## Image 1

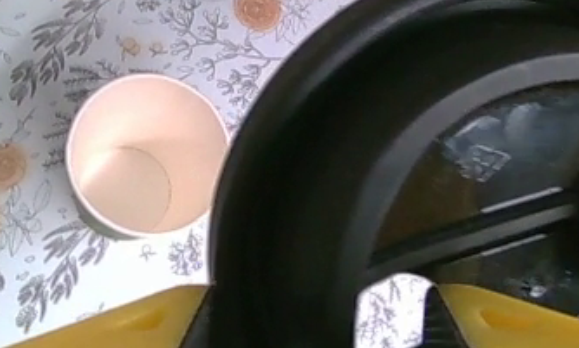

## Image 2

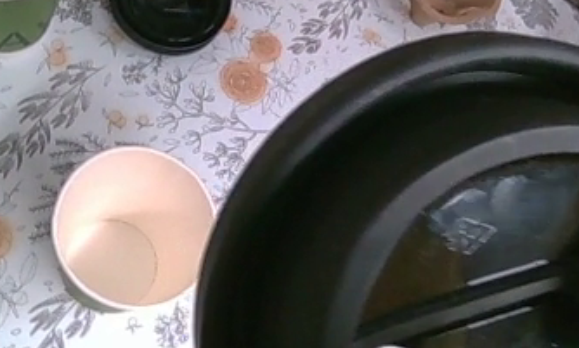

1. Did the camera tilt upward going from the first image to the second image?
yes
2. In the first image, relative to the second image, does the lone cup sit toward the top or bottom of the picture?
top
